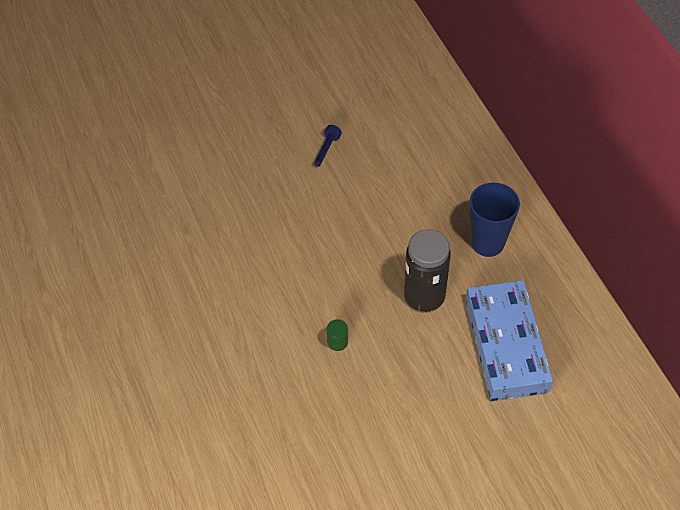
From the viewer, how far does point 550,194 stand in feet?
7.718

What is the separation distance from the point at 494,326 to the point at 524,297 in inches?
2.77

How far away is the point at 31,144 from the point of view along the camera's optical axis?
71.58 inches

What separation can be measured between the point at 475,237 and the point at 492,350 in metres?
0.197

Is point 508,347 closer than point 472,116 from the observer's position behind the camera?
Yes

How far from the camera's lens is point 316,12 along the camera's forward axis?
1.982 metres

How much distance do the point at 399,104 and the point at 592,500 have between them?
76.5 cm

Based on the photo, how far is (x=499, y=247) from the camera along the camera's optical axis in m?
1.651

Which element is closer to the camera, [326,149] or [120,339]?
[120,339]

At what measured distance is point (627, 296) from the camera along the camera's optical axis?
7.100ft

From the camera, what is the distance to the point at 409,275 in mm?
1553

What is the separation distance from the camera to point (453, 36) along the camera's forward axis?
101.25 inches

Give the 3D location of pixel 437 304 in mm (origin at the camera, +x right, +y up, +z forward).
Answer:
(148, -76, 1603)

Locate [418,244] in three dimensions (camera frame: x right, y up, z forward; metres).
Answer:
(0.113, 0.015, 1.519)

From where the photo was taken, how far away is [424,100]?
1855mm

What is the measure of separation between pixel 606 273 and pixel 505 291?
27.71 inches
